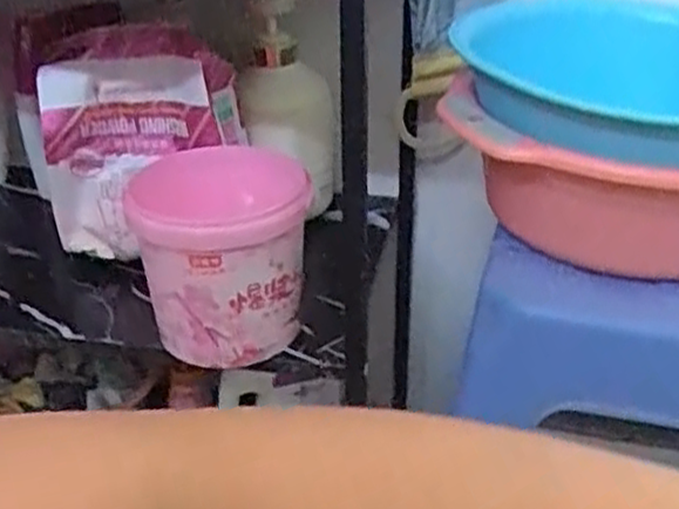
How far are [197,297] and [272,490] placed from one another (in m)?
0.378

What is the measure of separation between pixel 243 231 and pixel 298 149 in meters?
0.221

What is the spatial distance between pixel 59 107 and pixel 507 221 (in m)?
0.388

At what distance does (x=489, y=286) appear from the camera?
0.599 meters

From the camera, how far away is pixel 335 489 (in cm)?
24.6

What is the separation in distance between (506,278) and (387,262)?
352mm

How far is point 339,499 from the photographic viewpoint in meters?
0.246

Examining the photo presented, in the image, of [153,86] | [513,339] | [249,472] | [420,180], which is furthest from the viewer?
[420,180]

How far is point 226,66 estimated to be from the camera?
2.378 ft

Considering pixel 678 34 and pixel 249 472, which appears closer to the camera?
pixel 249 472

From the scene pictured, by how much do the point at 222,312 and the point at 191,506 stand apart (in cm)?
37.4

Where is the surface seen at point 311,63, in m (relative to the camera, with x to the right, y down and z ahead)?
(-0.024, -0.166, 0.737)

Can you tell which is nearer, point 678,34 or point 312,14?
point 678,34

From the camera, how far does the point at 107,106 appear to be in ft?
2.279

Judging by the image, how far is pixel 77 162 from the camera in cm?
73.7

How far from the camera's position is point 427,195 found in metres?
0.883

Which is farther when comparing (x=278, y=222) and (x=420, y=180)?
(x=420, y=180)

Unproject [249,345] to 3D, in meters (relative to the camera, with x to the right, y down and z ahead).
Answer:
(-0.067, 0.068, 0.632)

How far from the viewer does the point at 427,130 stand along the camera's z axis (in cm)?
83.3

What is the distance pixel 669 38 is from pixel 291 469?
50.7 cm

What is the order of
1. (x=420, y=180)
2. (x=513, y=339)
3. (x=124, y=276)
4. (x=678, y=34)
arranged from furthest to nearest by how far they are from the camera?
(x=420, y=180)
(x=124, y=276)
(x=678, y=34)
(x=513, y=339)

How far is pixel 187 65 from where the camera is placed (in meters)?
0.638

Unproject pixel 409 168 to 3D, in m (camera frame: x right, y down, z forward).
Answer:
(0.072, -0.088, 0.864)
